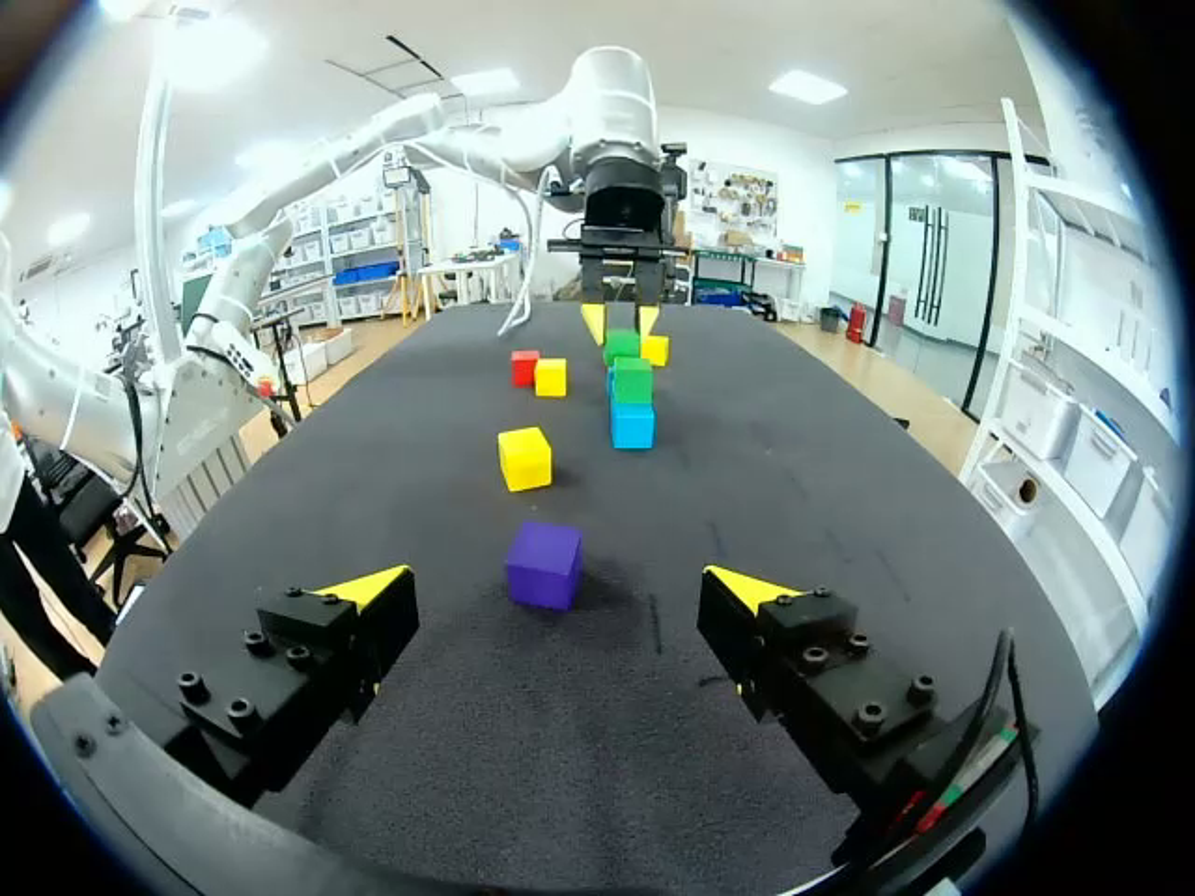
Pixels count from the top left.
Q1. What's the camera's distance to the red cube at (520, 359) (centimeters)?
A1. 41.5 centimeters

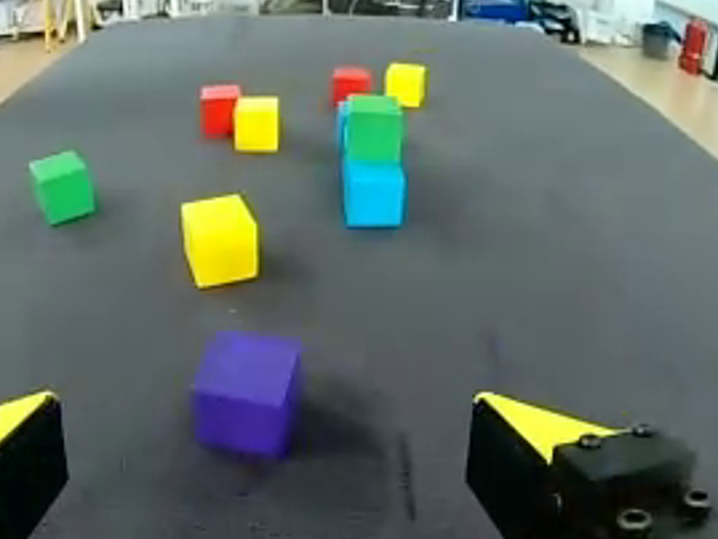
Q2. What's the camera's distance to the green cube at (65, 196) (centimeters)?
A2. 30.8 centimeters

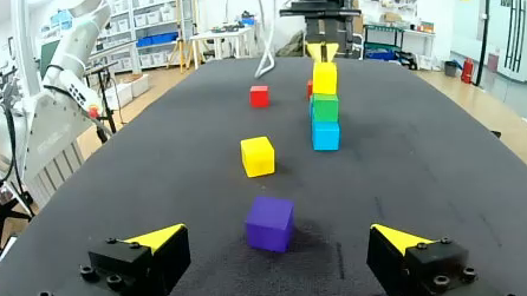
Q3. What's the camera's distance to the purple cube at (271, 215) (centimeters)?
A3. 17.5 centimeters

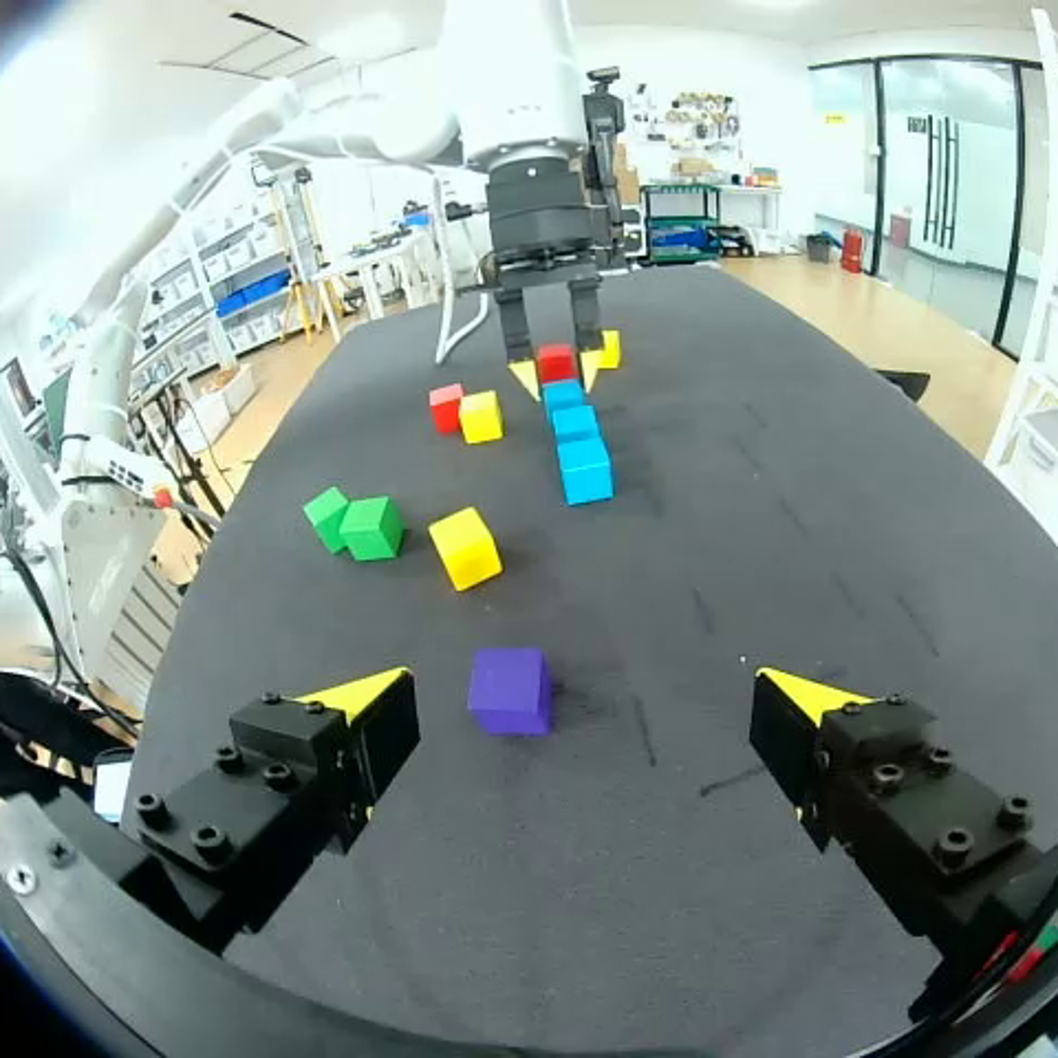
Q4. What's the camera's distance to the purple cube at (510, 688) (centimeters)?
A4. 18.0 centimeters

